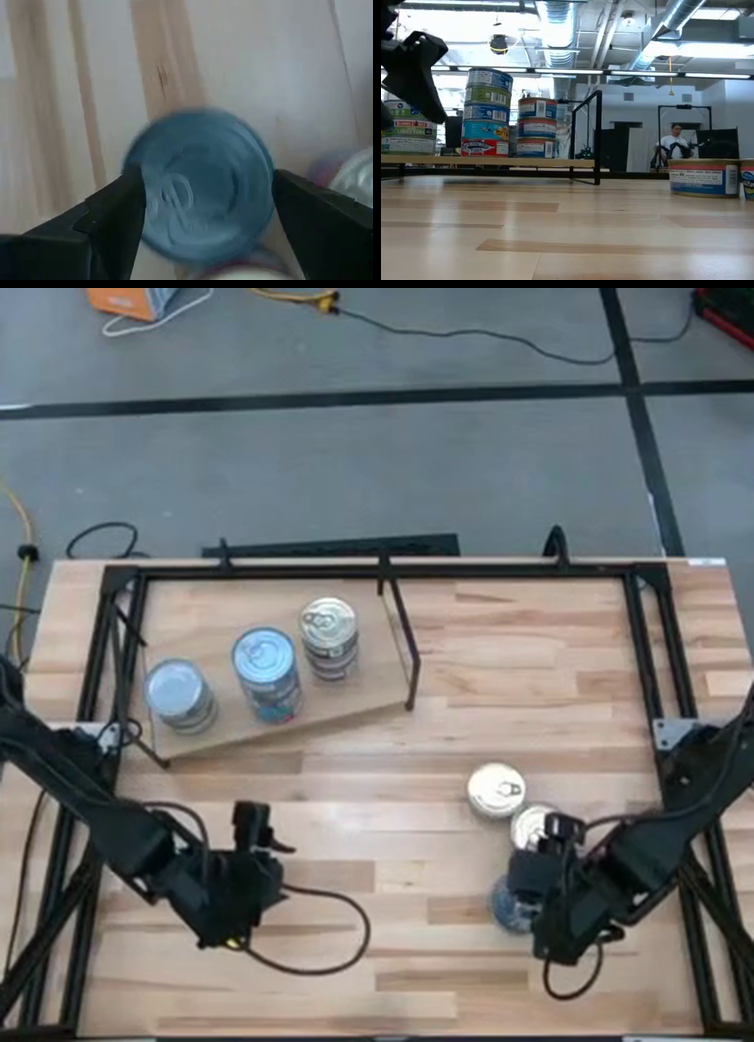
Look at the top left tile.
**Question:** How far does the TCP still need to travel forward to reach the level of the blue-lidded tin at column 199, row 179, in cm? Use a full sentence.
**Answer:** Looking down the gripper's axis, the fingertips are behind the blue-lidded tin at column 199, row 179 by 2.9 cm.

**Question:** My hand camera: how far up or down to the blue-lidded tin at column 199, row 179 from my aim, in cm? Use a full sentence.
**Answer:** In the gripper frame, the vertical correction needed to align with the blue-lidded tin at column 199, row 179 is 1.7 cm down.

**Question:** lateral delta fingertips to the blue-lidded tin at column 199, row 179
Report lengths in cm. Use a full sentence.
**Answer:** The TCP must translate sideways to align with the blue-lidded tin at column 199, row 179, by 0.5 cm left.

